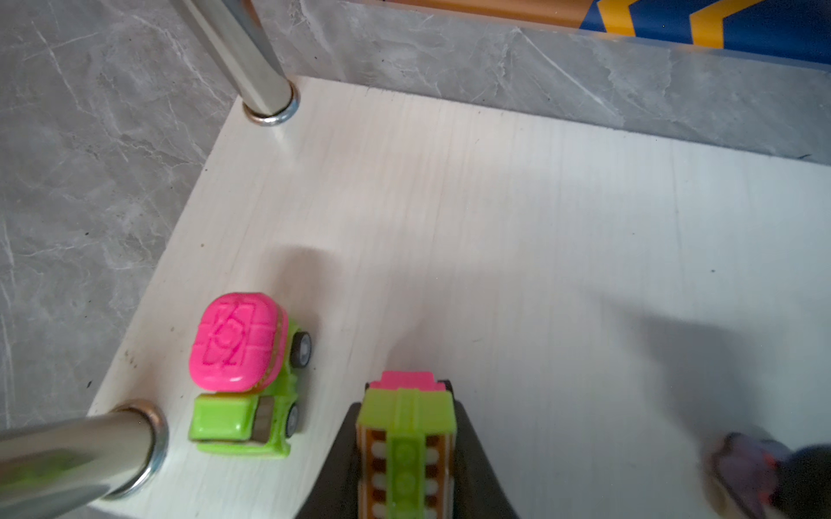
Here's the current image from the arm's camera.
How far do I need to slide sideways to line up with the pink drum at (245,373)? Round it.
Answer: It's 5 cm left.
